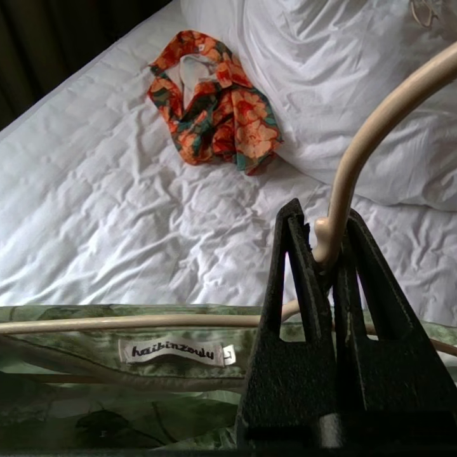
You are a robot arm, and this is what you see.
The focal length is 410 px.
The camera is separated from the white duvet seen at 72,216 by 32.6 in.
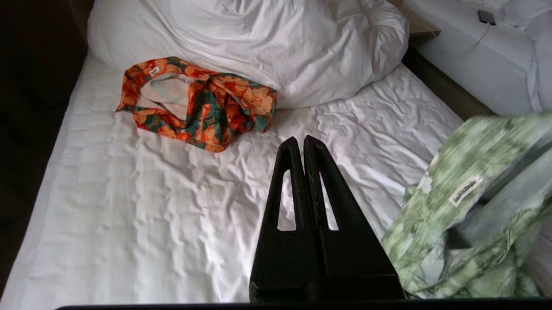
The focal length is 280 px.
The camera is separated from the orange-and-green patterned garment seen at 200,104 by 27.8 in.
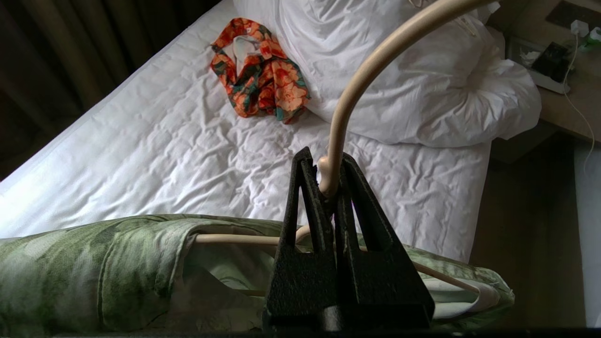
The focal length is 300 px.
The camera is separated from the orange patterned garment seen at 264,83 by 35.7 in.
